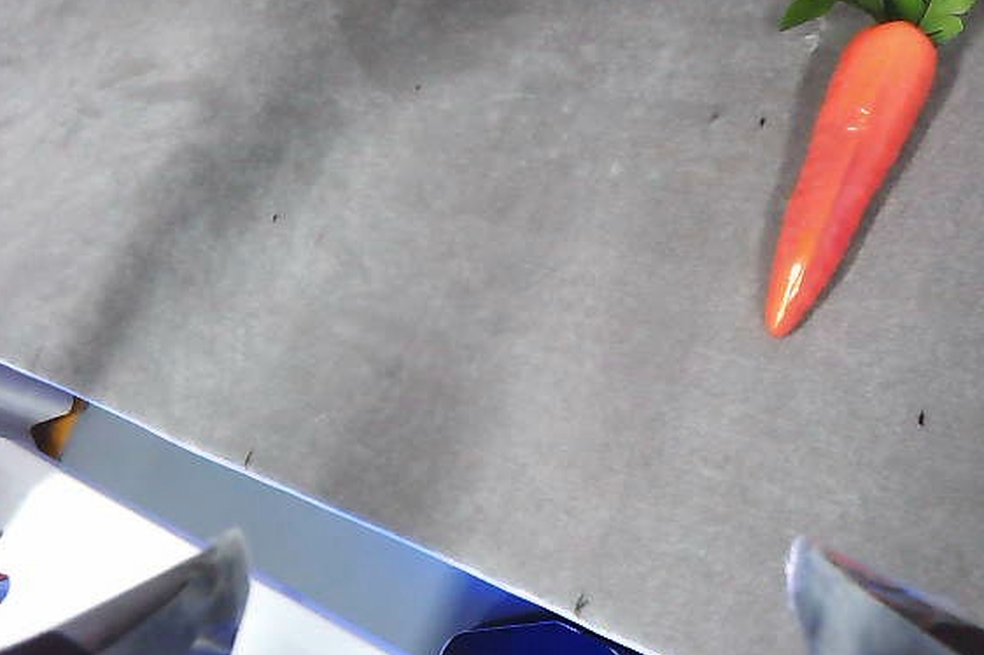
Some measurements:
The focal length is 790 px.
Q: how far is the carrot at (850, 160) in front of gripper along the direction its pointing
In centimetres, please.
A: 23.1 centimetres ahead.
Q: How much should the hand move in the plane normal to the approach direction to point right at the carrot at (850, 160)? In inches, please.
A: It's 5.4 inches right and 1.9 inches up in the gripper's frame.
